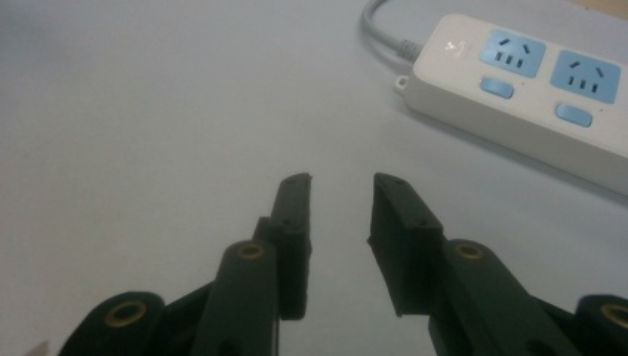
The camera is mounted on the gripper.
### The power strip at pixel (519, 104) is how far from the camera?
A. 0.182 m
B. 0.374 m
A

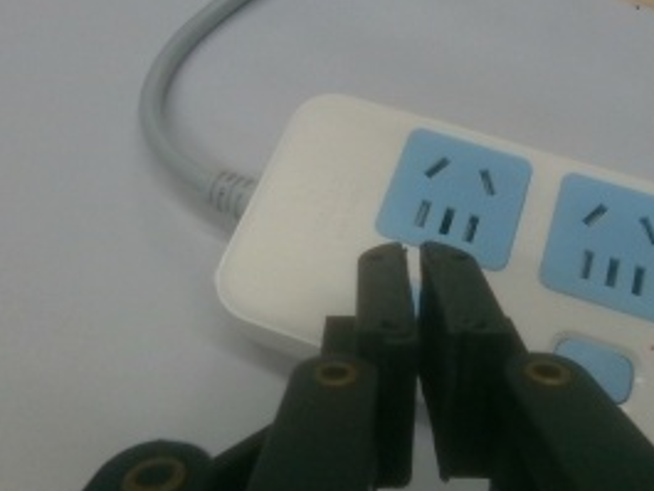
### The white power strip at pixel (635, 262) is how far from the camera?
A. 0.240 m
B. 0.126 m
B

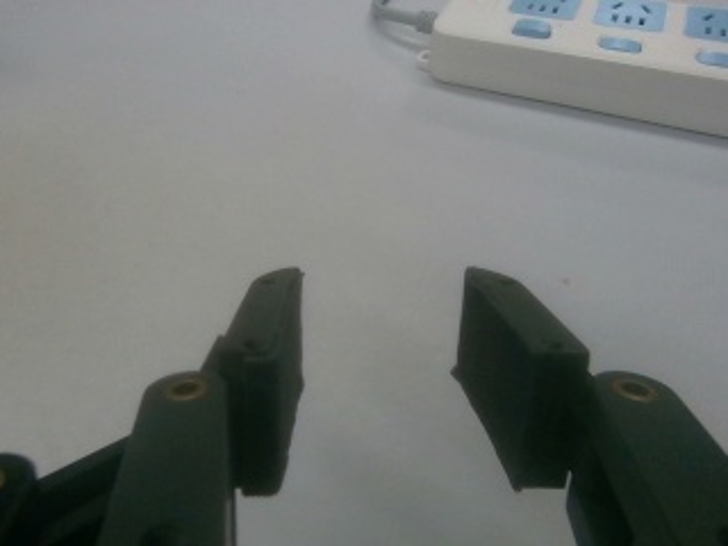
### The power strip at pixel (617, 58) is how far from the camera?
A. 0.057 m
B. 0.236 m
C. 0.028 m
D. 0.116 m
B

